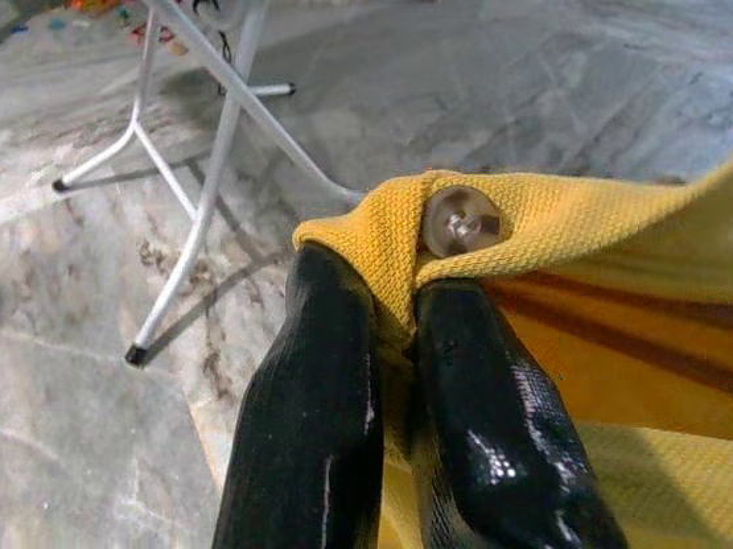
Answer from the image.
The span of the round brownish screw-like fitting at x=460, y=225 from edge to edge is 12 mm.
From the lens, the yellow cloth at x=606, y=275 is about 97 mm away.
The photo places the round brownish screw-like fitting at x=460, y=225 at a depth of 83 mm.
